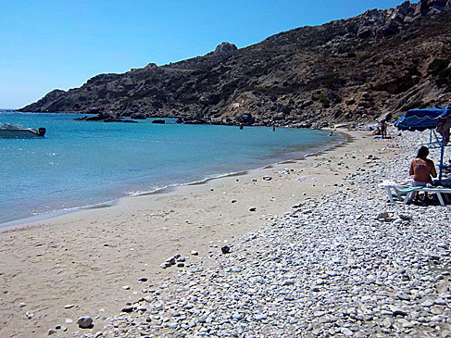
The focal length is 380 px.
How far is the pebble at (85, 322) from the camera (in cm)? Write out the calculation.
Edges: (76, 322), (93, 322)
True span ≈ 22.2 cm
Apparent span = 93 - 76 = 17 px
Depth = focal length · true span / apparent span = 380 · 22.2 / 17 = 496.2 cm
